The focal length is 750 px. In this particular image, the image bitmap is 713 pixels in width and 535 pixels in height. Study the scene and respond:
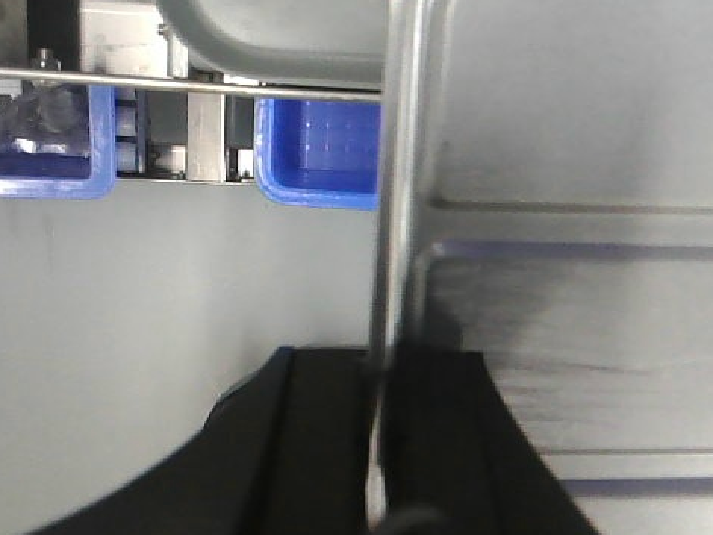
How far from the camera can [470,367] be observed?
10.9 centimetres

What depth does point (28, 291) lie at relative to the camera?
979 millimetres

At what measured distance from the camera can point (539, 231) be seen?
13.0 centimetres

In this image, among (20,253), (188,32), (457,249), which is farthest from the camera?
(20,253)

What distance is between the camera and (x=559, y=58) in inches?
4.80

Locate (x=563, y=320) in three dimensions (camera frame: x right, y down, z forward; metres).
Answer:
(0.038, 0.010, 0.135)

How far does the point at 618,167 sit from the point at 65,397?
0.983 m

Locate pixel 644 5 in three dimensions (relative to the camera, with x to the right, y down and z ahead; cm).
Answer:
(4.7, -4.3, 12.0)

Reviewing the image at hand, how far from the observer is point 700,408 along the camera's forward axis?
14.3 cm

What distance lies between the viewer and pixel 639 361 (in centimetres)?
13.9

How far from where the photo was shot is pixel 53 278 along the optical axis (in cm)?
97.9

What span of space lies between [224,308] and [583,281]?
35.87 inches

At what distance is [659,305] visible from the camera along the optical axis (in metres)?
0.137

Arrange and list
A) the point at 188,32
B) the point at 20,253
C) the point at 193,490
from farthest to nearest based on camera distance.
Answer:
the point at 20,253, the point at 188,32, the point at 193,490

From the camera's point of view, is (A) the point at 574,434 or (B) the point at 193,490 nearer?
(B) the point at 193,490

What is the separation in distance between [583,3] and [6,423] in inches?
40.82

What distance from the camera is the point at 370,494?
0.281 feet

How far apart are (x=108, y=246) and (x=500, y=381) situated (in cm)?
90.8

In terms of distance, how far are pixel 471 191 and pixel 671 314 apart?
4.5cm

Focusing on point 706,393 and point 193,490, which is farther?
point 706,393

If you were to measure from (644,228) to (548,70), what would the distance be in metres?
0.033

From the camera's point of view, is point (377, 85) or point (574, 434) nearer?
point (574, 434)

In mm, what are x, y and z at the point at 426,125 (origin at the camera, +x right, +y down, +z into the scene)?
(12, -24, 123)
